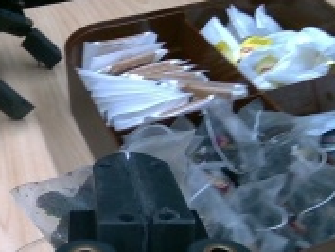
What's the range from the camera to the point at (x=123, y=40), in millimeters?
369mm

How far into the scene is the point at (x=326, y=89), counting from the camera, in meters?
0.365m

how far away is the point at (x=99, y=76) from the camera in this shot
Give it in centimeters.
32.3cm

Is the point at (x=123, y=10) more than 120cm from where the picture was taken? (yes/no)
no

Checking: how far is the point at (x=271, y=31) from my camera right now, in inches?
16.6in

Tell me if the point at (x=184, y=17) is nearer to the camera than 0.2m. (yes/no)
no

